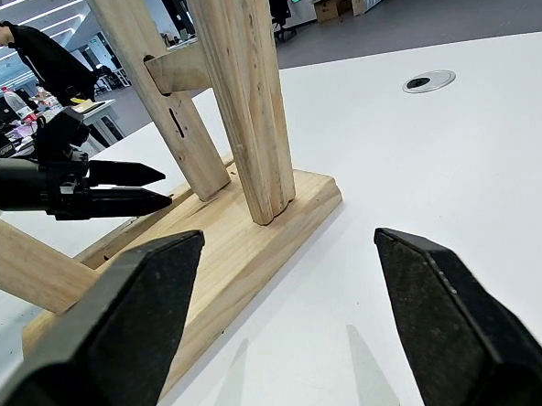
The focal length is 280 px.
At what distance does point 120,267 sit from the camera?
0.067 meters

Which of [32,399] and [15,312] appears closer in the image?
[32,399]

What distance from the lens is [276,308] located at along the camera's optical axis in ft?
0.590

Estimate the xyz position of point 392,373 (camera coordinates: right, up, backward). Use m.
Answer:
(0.058, -0.082, -0.126)

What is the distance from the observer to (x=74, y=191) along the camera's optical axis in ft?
0.887

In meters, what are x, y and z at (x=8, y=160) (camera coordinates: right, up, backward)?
(-0.244, 0.039, -0.267)

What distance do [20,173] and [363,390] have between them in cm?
32.5

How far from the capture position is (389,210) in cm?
20.7

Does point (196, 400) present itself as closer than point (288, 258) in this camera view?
Yes

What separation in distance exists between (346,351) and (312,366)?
0.020m

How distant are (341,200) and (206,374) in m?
0.161

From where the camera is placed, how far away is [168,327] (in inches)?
2.96

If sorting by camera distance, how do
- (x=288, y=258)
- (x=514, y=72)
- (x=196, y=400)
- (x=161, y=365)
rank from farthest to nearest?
(x=514, y=72), (x=288, y=258), (x=196, y=400), (x=161, y=365)

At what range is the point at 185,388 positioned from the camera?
160 mm

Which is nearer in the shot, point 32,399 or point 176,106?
point 32,399

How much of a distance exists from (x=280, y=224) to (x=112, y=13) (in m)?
0.190

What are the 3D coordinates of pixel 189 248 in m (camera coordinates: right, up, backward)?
(-0.027, -0.015, -0.093)

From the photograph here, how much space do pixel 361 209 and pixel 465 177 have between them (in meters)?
0.077

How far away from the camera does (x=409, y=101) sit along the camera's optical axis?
324 mm

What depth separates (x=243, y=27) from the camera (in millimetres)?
140

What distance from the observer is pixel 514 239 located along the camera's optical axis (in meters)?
0.153

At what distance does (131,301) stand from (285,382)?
117mm

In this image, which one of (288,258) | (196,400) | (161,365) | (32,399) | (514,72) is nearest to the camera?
(32,399)
